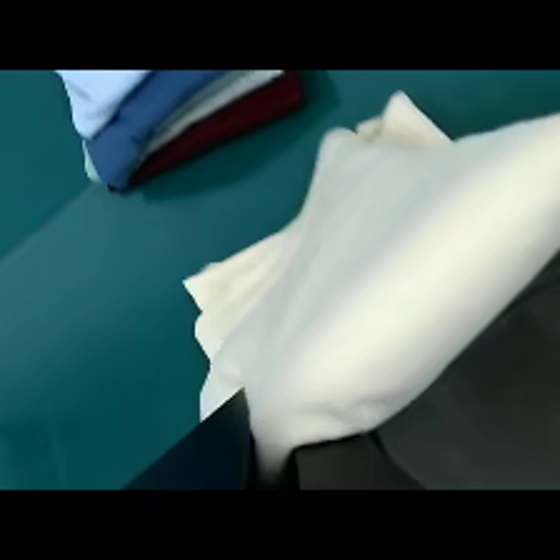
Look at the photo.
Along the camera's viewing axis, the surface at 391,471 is 11.2 centimeters out.
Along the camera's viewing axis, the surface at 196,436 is 12.5 centimeters out.
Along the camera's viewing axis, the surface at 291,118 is 43.8 centimeters out.
